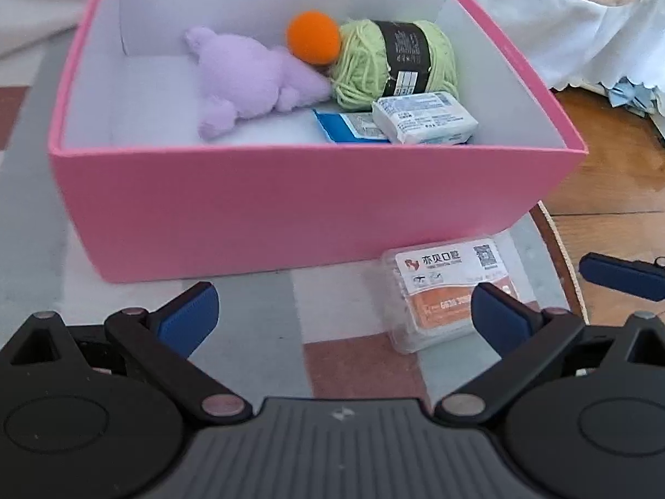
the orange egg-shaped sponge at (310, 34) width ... 40 millimetres
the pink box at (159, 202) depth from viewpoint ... 149 millimetres
